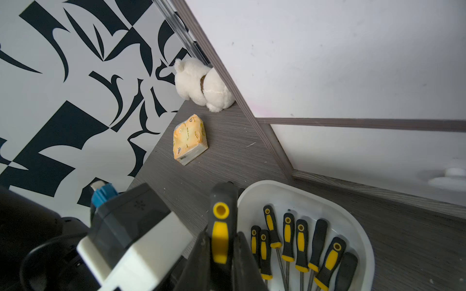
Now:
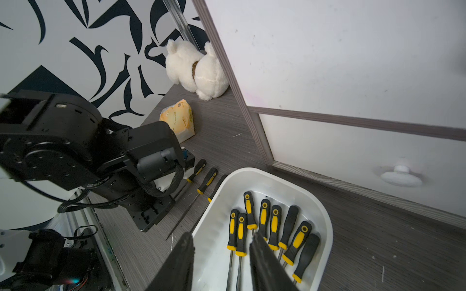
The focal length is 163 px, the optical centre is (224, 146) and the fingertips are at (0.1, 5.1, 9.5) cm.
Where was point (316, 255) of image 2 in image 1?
[356, 279]
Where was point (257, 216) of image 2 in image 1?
[280, 233]
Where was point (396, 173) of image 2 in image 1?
[450, 178]
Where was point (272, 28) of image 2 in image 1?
[270, 35]
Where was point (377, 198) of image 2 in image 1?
[425, 206]
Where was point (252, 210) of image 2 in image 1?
[275, 226]
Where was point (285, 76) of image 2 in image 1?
[292, 82]
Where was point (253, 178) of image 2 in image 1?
[271, 191]
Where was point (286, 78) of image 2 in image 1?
[294, 85]
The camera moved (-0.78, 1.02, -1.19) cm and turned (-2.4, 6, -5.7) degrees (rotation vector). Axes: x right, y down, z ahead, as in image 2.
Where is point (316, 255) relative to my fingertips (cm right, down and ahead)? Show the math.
Same point in image 1: (356, 279)
Lens distortion: small
Corrected for the turn = (356, 279) rotated by (2.4, -6, 5.7) degrees = (315, 270)
Disparity in y = 270 - 255 = 15 px
Pixels from centre = 270 - 146 = 124 px
Depth = (focal length · move down - pixels from centre · move ahead) / disparity = (163 · 1.02 - 124 · (-1.19)) / 15 = (166.26 - (-147.56)) / 15 = 313.82 / 15 = 20.9 cm
Right of the camera ≈ 11.9 cm
Down from the camera ≈ 13.0 cm
Offset = (right, down, depth) - fingertips = (11.9, 13.0, 20.9) - (0.1, 5.1, 9.5) = (11.8, 7.9, 11.4) cm
Would the fingertips close on that exact spot? no
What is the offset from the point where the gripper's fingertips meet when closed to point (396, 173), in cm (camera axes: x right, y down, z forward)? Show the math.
Same point in image 1: (450, 178)
Lens distortion: small
Corrected for the turn = (450, 178) rotated by (2.4, -6, 5.7) degrees = (401, 186)
Disparity in y = 186 - 173 = 13 px
Pixels from centre = 186 - 146 = 40 px
Depth = (focal length · move down - pixels from centre · move ahead) / disparity = (163 · 1.02 - 40 · (-1.19)) / 13 = (166.26 - (-47.6)) / 13 = 213.86 / 13 = 16.5 cm
Right of the camera ≈ 17.5 cm
Down from the camera ≈ 2.5 cm
Offset = (right, down, depth) - fingertips = (17.5, 2.5, 16.5) - (0.1, 5.1, 9.5) = (17.4, -2.6, 7.0) cm
Would the fingertips close on that exact spot? no
